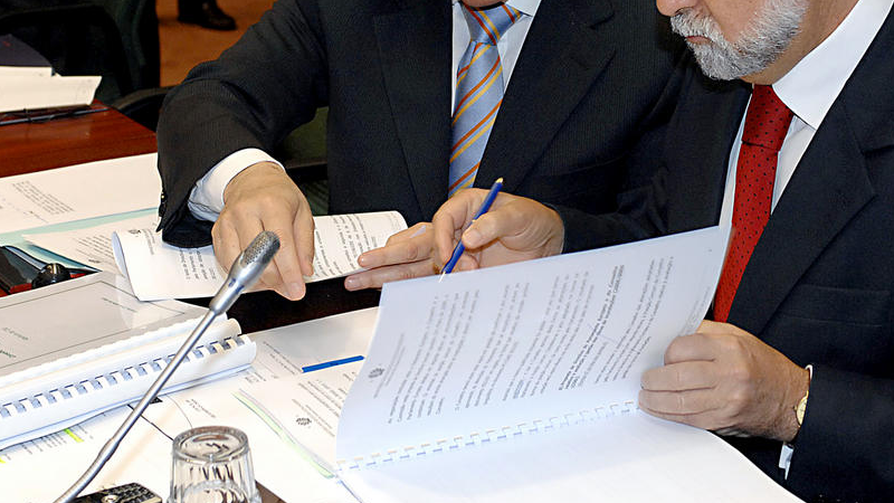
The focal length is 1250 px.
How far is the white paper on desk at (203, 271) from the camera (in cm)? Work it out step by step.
Edges: (112, 249), (407, 227)
Actual size: about 38.8 cm
Apparent size = sqrt((407 - 112)^2 + (249 - 227)^2) = 296 px
Depth = focal length * actual size / apparent size = 1250 * 38.8 / 296 = 163.9 cm
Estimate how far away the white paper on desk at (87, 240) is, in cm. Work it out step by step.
Edges: (24, 240), (139, 226)
Actual size: about 15.8 cm
Apparent size = sqrt((139 - 24)^2 + (240 - 226)^2) = 116 px
Depth = focal length * actual size / apparent size = 1250 * 15.8 / 116 = 170.3 cm
